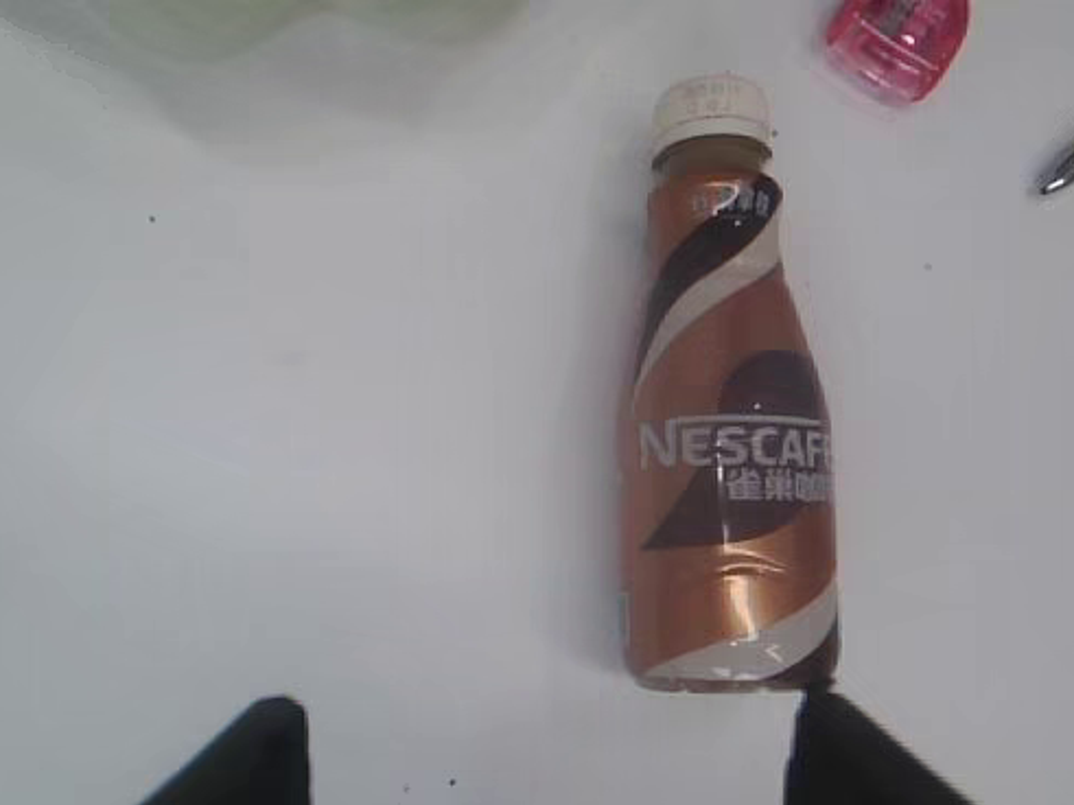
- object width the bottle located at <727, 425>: 0.049 meters.
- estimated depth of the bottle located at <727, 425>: 0.268 meters.
